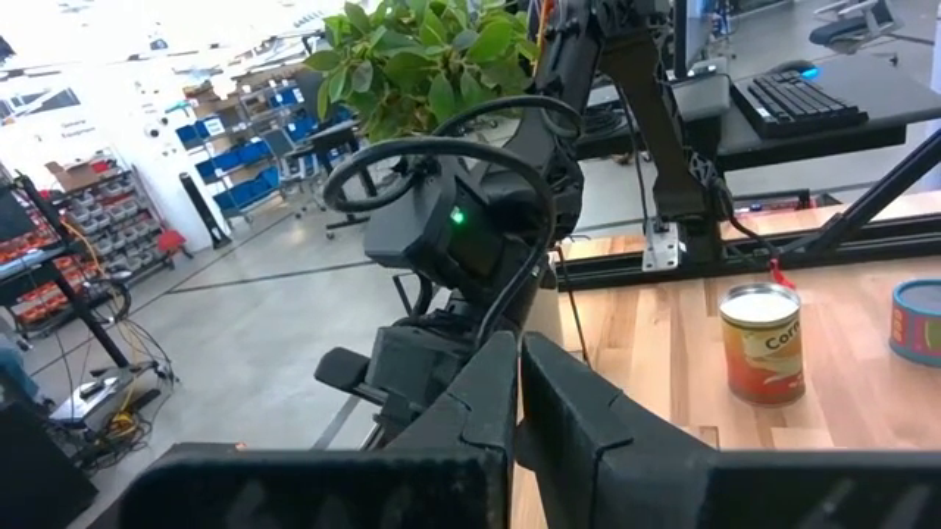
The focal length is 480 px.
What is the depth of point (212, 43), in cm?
531.9
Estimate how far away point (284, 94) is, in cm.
584.1
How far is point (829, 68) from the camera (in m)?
1.25
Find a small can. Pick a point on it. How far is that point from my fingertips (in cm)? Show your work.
Where the fingertips would meet: at (518, 352), depth ≈ 11.0 cm
Small can: at (759, 307), depth ≈ 44.4 cm
Forward = object depth - fingertip depth = 44.4 - 11.0 = 33.4 cm
Right of the fingertips ≈ 25.7 cm
Down from the fingertips ≈ 1.7 cm
Distance = √(forward² + right² + down²) = √(33.4² + 25.7² + 1.7²) = 42.2 cm
